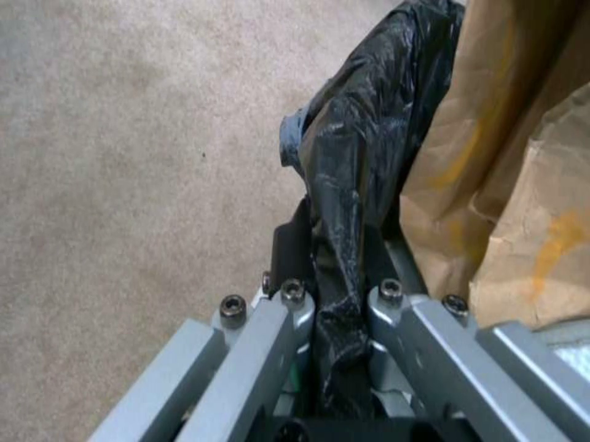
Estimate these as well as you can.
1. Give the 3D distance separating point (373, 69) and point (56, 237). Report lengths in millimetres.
Approx. 421 millimetres.
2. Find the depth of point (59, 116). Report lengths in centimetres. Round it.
Approx. 43 centimetres.
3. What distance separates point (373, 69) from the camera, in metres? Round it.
Approx. 0.12 metres.
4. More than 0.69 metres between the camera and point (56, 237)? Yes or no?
No.
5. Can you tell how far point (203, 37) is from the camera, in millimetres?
Approx. 639 millimetres.
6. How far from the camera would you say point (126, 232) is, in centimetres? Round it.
Approx. 41 centimetres.
